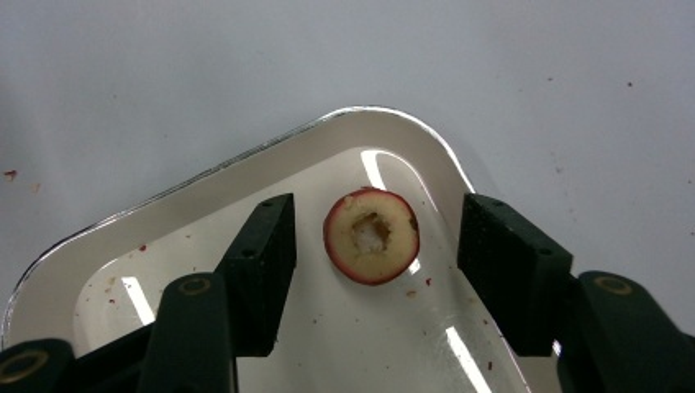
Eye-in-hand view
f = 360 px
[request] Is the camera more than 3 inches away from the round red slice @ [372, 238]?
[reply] Yes
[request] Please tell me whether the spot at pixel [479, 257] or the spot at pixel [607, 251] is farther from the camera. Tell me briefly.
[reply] Probably the spot at pixel [607, 251].
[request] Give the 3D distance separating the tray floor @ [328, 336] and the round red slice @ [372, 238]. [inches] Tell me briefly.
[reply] 1.5 inches
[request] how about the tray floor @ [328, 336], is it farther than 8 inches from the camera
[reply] No
